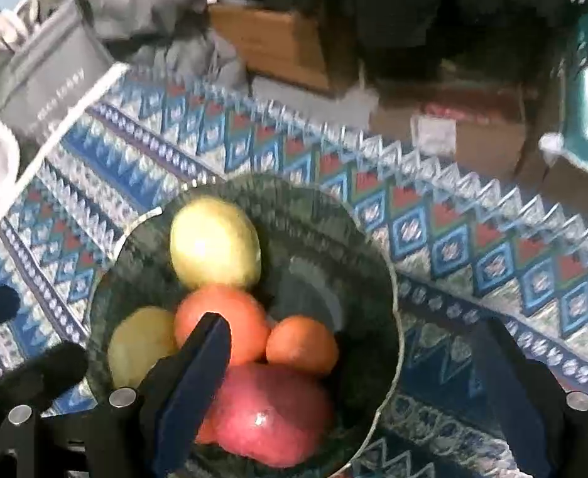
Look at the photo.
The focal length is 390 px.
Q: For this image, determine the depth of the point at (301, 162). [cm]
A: ~33.2 centimeters
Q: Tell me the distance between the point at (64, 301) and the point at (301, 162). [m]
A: ~0.284 meters
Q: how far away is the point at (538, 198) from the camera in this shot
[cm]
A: ~25.1 centimeters
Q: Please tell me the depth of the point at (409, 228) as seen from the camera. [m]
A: ~0.285 meters
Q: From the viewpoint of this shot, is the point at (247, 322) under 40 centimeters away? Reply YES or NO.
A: YES
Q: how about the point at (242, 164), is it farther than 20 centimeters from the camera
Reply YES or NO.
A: YES
